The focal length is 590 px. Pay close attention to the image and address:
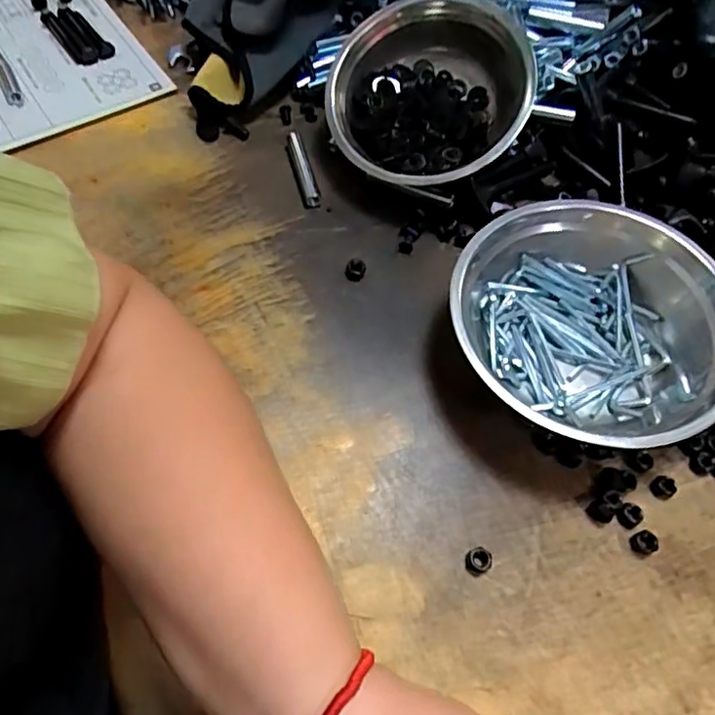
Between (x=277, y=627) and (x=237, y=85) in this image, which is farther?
(x=237, y=85)

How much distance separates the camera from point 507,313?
0.511m

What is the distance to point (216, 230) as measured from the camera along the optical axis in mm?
539

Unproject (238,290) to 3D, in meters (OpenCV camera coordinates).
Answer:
(-0.104, -0.059, 0.510)

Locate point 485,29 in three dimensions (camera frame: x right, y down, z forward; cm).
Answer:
(12.3, -31.7, 56.9)

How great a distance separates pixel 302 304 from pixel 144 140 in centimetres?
25.4

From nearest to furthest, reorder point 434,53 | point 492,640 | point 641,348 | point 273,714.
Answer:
point 273,714
point 492,640
point 641,348
point 434,53

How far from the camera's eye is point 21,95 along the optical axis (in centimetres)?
57.2

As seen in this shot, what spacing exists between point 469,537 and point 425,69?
446mm

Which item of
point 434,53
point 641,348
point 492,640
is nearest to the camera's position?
point 492,640

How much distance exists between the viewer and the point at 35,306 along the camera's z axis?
215 mm

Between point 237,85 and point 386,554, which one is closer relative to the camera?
point 386,554

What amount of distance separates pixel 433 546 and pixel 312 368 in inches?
6.53

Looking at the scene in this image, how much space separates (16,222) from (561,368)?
41.1 centimetres

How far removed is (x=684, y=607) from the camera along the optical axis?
433mm

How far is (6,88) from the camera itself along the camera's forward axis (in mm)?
574

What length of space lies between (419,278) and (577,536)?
24.4 cm

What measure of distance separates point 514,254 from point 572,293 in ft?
0.204

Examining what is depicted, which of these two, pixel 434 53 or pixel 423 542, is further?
pixel 434 53

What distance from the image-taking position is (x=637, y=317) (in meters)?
0.515

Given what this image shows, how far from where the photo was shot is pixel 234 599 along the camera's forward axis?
8.76 inches

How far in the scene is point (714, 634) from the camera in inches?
16.78

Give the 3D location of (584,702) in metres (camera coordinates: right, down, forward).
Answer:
(0.147, 0.224, 0.395)
